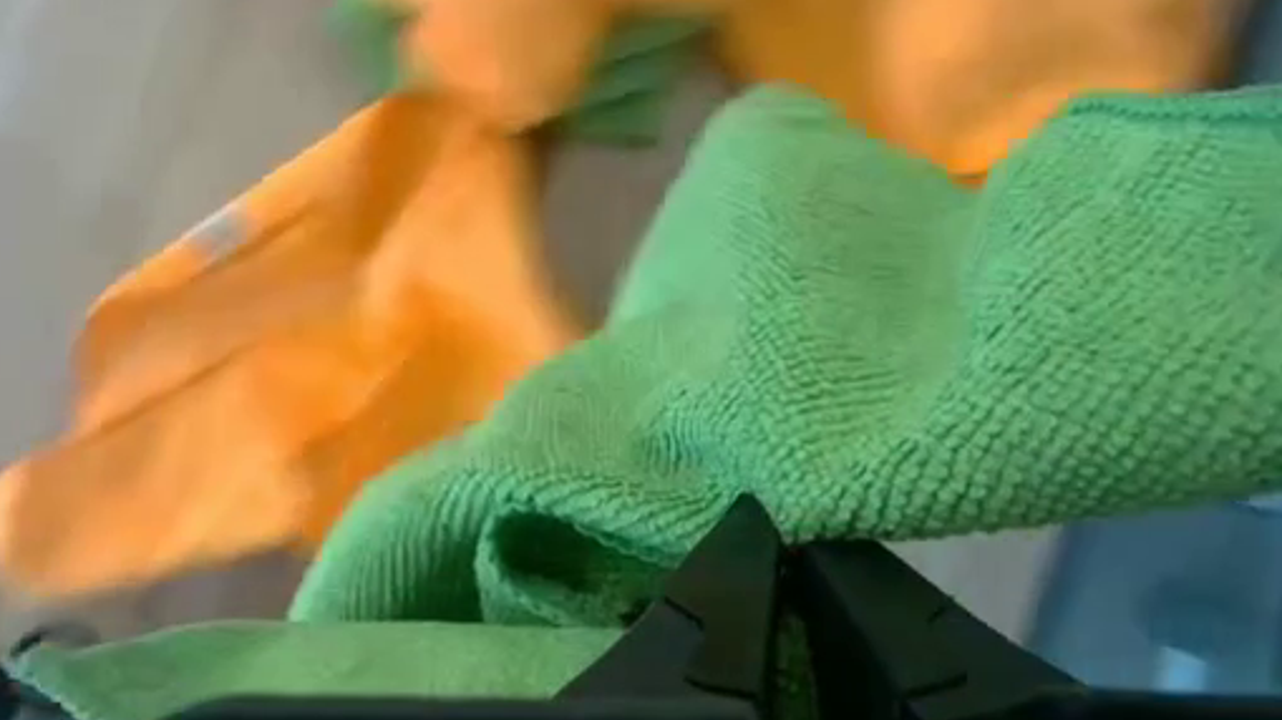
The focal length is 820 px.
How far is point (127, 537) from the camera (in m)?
0.341
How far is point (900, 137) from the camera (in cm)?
40.0
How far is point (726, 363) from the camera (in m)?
0.117
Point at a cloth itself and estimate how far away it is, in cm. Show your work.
Position in the image: (328, 328)
Endpoints: (10, 580), (527, 166)
Apparent size = sqrt((527 - 10)**2 + (580 - 166)**2) = 662 px
Actual size ~ 27.2 cm
Depth = focal length * actual size / apparent size = 820 * 27.2 / 662 = 33.7 cm
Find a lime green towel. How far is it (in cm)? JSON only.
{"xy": [1144, 328], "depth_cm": 9.4}
